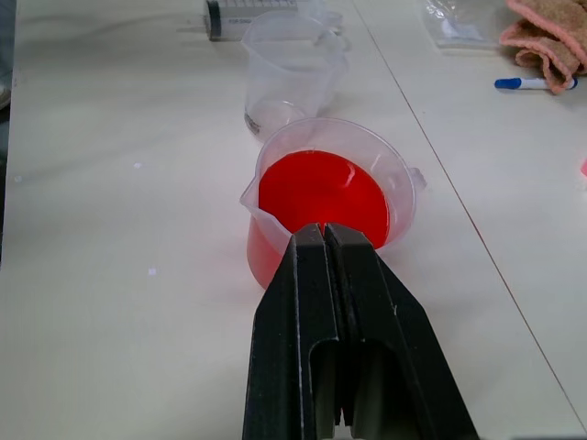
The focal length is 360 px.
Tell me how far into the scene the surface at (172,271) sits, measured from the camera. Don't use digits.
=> Two hundred sixty-five millimetres.
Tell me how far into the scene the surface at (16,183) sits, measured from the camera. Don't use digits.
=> Two hundred seventy-seven millimetres.
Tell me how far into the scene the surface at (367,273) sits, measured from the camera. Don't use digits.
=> Sixty-nine millimetres.
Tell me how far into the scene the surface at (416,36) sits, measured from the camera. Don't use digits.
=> Four hundred seventy millimetres.
